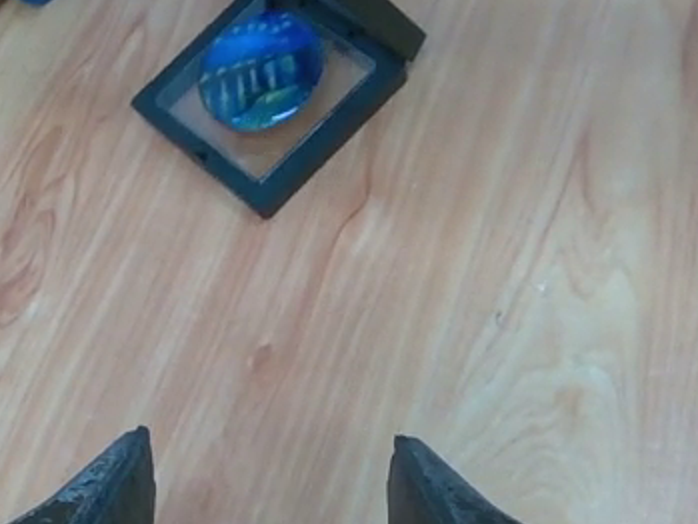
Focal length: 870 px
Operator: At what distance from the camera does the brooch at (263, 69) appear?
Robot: Depth: 28.1 cm.
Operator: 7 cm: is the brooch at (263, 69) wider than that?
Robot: No.
